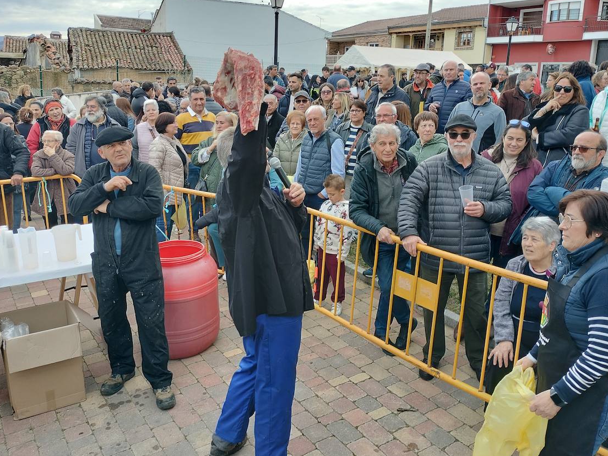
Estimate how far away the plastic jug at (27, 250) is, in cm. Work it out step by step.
Endpoints: (26, 228), (31, 269)
Real span ≈ 33.8 cm
Apparent span = sqrt((31 - 26)^2 + (269 - 228)^2) = 41 px
Focal length ≈ 470 px
Distance = focal length * real span / apparent span = 470 * 33.8 / 41 = 387.5 cm
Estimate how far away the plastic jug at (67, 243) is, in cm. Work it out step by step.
Endpoints: (65, 224), (65, 262)
Real span ≈ 31.7 cm
Apparent span = 262 - 224 = 38 px
Distance = focal length * real span / apparent span = 470 * 31.7 / 38 = 392.1 cm
